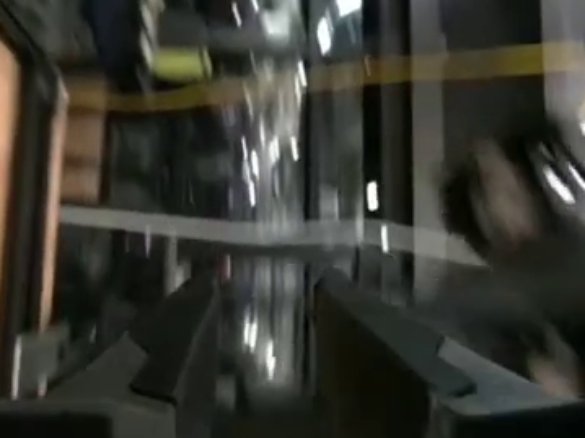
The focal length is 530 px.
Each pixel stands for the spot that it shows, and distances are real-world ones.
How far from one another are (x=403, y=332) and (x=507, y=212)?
142mm

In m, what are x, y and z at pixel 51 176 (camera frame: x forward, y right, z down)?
(0.542, -0.262, -0.046)

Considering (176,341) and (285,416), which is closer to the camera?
(176,341)

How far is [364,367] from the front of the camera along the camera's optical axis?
0.080m

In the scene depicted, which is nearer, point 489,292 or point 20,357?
point 489,292

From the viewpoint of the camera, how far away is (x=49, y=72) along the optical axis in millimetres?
536

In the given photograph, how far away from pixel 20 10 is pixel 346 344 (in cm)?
48.3

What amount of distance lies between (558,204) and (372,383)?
0.466ft

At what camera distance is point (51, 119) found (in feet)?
1.767

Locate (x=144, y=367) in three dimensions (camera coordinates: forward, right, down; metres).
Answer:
(0.062, -0.018, 0.018)

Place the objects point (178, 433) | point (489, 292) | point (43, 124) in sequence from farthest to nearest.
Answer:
point (43, 124), point (489, 292), point (178, 433)

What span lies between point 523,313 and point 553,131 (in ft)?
0.277

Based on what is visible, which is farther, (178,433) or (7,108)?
(7,108)

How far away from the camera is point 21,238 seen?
49.4 cm

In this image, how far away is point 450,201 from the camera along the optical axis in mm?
226

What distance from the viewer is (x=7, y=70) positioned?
44.8 centimetres

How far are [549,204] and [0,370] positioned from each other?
0.473m

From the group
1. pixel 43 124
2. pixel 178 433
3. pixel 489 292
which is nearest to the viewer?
pixel 178 433

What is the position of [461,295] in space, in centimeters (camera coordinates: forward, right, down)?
(16.2, 4.8, 2.2)

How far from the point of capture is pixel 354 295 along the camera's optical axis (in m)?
0.089

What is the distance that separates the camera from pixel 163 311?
0.259 ft

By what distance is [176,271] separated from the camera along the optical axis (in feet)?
3.131
